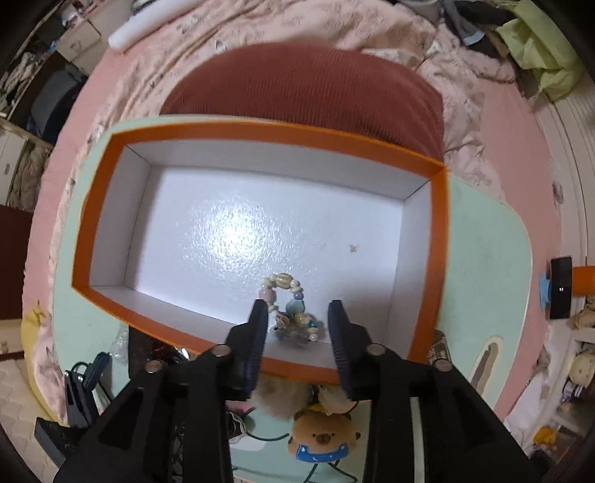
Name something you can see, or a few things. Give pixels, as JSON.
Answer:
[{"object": "bead bracelet", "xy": [292, 308]}]

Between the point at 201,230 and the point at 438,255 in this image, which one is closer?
the point at 438,255

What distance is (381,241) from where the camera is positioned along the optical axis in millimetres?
171

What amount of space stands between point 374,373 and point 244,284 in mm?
130

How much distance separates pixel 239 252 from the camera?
178mm

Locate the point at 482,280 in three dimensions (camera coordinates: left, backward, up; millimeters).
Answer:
(-166, -153, -25)

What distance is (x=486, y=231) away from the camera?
15.6cm

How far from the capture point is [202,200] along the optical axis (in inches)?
7.23

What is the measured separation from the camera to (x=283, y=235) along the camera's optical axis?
0.580ft

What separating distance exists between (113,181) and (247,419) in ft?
0.810

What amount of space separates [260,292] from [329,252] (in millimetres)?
61

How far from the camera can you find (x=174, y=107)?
20.2 cm

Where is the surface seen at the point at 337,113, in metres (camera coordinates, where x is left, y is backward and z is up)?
(-0.038, -0.186, 0.132)

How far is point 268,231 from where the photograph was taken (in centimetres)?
17.8

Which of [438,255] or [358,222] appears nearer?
[438,255]

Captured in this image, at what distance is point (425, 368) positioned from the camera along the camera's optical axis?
6.2 centimetres

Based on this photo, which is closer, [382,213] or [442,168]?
[442,168]
